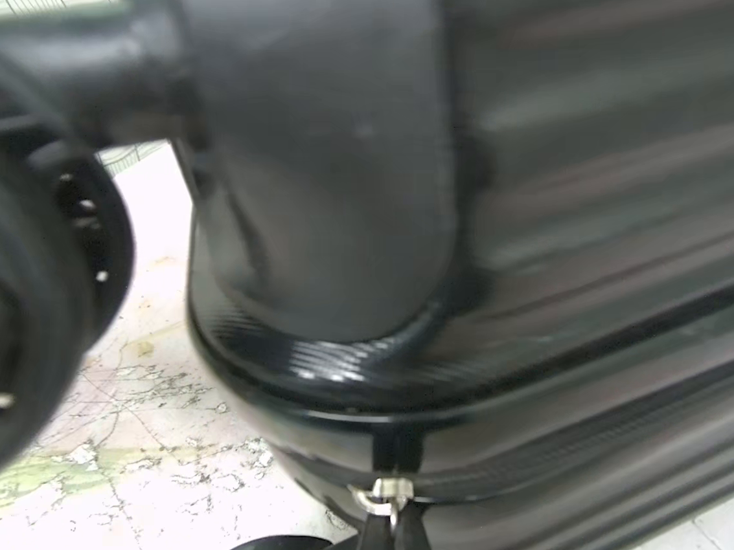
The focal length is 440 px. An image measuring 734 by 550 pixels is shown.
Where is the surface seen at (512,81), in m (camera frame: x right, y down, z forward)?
(0.018, -0.023, 0.054)

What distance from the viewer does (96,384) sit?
0.34 metres

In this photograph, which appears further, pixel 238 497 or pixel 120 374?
pixel 120 374

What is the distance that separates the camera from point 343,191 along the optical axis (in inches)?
2.33

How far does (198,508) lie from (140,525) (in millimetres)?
33

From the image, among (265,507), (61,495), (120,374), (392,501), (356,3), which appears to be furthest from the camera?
(120,374)

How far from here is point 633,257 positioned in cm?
7.4

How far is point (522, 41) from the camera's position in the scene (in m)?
0.05

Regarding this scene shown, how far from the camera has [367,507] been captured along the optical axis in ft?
0.33

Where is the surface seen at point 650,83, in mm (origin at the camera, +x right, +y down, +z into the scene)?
(39, -24, 58)

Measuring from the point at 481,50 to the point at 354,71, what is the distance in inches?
0.61

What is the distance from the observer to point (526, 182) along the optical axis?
61mm

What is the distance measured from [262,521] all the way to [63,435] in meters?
0.17

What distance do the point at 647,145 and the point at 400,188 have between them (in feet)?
0.12

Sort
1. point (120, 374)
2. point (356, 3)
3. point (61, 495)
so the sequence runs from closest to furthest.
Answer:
point (356, 3) < point (61, 495) < point (120, 374)

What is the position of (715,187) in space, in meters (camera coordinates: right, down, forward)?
(0.058, -0.013, 0.069)

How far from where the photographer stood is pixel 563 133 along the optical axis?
0.06 m

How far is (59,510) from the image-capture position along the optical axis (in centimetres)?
26.4

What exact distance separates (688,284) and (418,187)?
0.199 ft

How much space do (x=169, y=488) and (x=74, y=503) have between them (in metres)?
0.06

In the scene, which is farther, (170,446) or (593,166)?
(170,446)

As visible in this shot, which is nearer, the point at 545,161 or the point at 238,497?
the point at 545,161

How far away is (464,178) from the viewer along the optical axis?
0.193 ft
